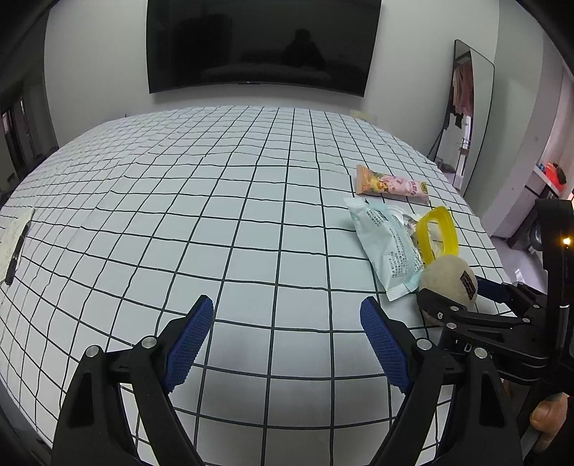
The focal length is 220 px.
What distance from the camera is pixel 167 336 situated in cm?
7.3

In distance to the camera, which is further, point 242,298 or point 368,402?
point 242,298

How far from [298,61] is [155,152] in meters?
1.095

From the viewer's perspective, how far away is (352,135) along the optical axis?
1.513 feet

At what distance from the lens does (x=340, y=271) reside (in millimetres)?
200

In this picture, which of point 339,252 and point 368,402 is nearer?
point 368,402

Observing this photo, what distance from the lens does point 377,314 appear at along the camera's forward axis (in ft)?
0.305

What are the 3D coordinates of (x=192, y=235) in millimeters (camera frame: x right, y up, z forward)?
(-99, 5, 213)

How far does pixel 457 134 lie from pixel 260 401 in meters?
3.546

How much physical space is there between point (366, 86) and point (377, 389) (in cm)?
147.2

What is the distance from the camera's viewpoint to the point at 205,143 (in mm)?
365

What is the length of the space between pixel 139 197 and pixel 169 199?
0.173 ft

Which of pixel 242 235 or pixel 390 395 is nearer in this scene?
pixel 390 395

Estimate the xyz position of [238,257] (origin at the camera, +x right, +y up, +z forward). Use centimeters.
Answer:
(-4.6, -1.6, 20.1)

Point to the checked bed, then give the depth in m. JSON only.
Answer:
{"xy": [214, 215], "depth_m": 0.236}

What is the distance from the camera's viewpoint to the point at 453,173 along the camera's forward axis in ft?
8.690

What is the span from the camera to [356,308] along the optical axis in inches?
6.88

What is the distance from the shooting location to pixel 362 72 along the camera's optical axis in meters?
0.965
